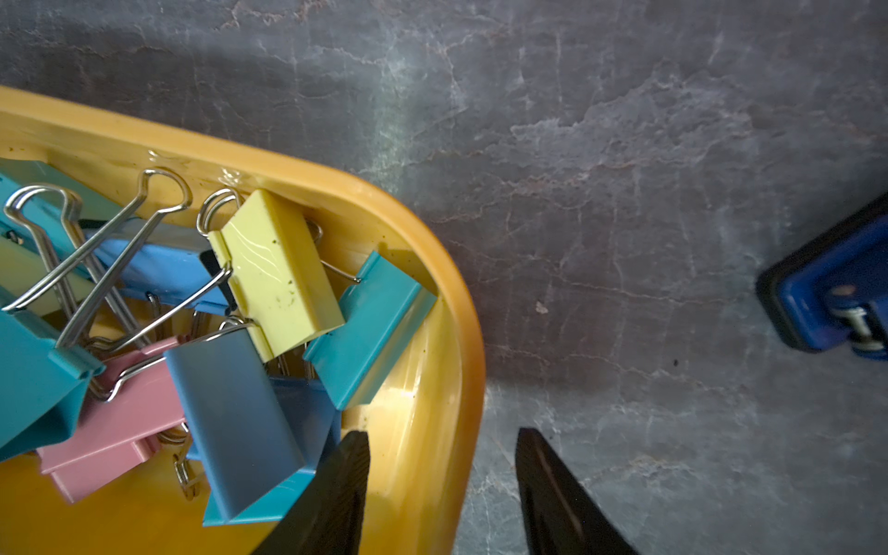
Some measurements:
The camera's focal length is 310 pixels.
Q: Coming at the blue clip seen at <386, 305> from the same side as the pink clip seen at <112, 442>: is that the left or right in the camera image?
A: Left
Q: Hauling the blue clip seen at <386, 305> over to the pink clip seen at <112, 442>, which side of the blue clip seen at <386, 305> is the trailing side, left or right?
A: Right
